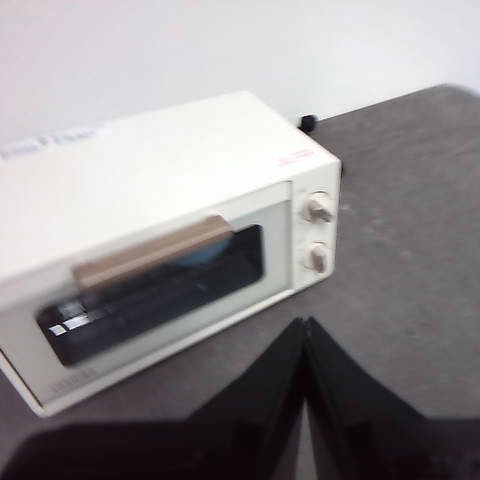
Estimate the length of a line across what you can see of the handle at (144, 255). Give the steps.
Actual size ≈ 13.1 cm
Endpoints: (76, 281), (228, 225)
Size in the image = √((228 − 76)² + (281 − 225)²) = 162 px
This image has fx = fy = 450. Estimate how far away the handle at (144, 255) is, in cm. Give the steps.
Depth = focal length × actual size ÷ size in the image = 450 × 13.1 ÷ 162 = 36.4 cm
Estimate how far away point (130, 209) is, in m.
0.41
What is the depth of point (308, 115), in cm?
93.3
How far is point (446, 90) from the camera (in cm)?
110.2
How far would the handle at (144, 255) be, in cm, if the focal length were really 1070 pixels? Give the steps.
Depth = focal length × actual size ÷ size in the image = 1070 × 13.1 ÷ 162 = 86.5 cm
